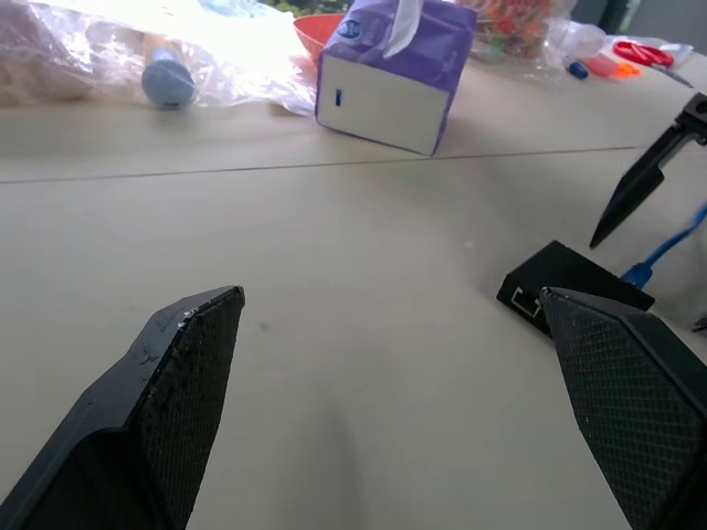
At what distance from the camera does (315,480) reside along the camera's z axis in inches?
4.70

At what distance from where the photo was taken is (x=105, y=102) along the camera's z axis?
11.13 inches

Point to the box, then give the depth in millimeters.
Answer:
[558, 266], 204 millimeters

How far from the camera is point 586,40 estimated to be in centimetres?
49.0

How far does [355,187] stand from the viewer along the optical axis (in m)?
0.253

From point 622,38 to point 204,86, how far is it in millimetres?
628

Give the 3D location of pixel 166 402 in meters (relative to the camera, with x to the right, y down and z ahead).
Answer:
(-0.027, 0.019, 0.063)

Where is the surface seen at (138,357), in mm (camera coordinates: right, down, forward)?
(-33, 13, 65)

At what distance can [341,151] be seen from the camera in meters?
0.283

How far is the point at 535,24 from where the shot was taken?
1.502 feet

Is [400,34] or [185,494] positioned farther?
[400,34]

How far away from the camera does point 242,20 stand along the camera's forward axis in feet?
1.117

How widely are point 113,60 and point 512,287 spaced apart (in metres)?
0.272

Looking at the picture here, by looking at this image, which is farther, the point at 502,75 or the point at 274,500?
the point at 502,75

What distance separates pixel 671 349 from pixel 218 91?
0.980 ft

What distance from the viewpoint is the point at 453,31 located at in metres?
0.283

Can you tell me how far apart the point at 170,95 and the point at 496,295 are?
0.242m

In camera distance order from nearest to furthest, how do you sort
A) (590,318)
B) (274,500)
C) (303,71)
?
(590,318), (274,500), (303,71)
